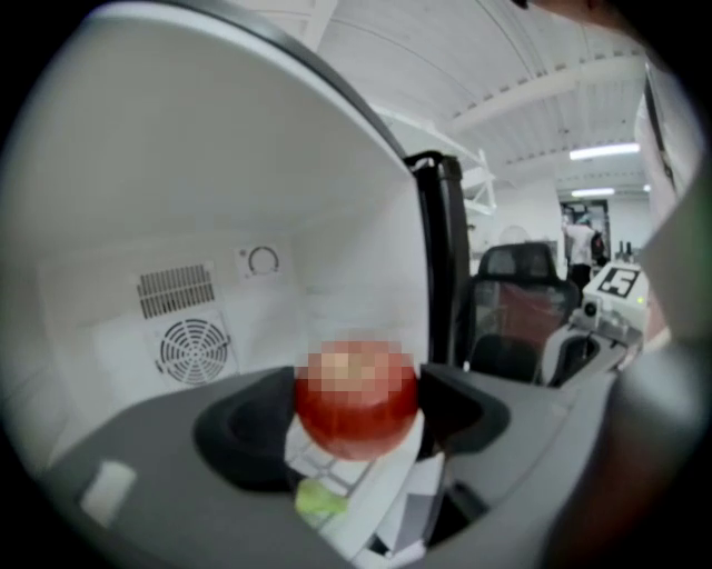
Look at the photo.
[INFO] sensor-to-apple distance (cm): 6.8
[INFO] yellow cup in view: false
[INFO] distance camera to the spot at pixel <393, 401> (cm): 6.7
